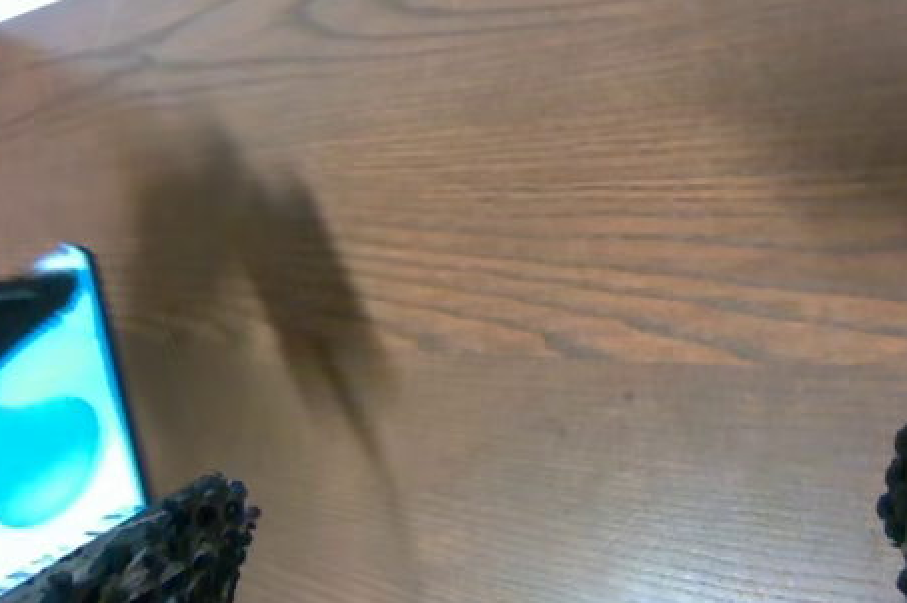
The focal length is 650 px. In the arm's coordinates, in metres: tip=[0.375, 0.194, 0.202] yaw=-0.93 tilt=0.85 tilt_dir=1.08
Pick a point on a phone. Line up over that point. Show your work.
Phone: pixel (50, 484)
Going straight down, the gripper lands at: (756, 495)
Gap right in the image: about -0.261 m
Gap up in the image: about 0.003 m
Image right, in the arm's axes = (cos(yaw), sin(yaw)) = (cos(-0.93), sin(-0.93)) = (0.598, -0.802)
Image up, in the arm's axes = (-sin(yaw), cos(yaw)) = (0.802, 0.598)
Move = gap right * image right + gap up * image up = -0.261 * (0.598, -0.802) + 0.003 * (0.802, 0.598) = (-0.154, 0.211) m
Goal = tip + move = (0.375, 0.194) + (-0.154, 0.211) = (0.221, 0.405) m
Length of the move = sqrt((-0.154)^2 + 0.211^2) = 0.261 m
Lined up to begin with (within 0.02 m)? 0.261 >= 0.02, so no
